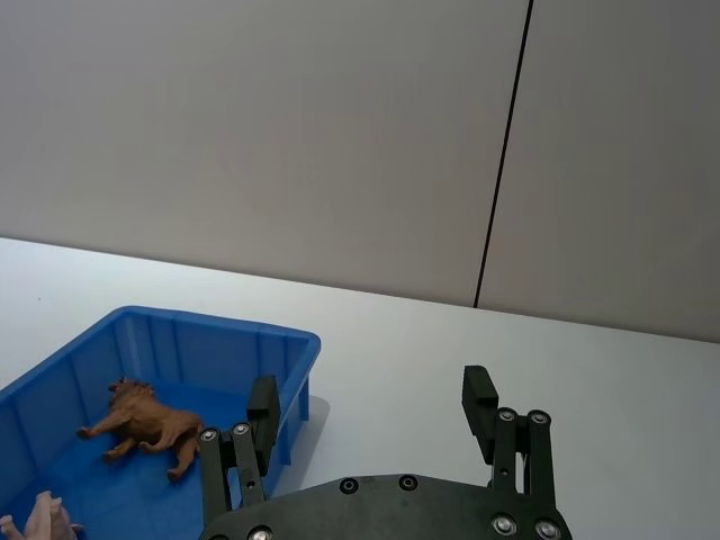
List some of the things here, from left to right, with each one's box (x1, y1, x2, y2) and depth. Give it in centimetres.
1. blue plastic bin: [0, 307, 321, 540]; 37.5 cm
2. brown lion figurine: [76, 377, 202, 482]; 31.9 cm

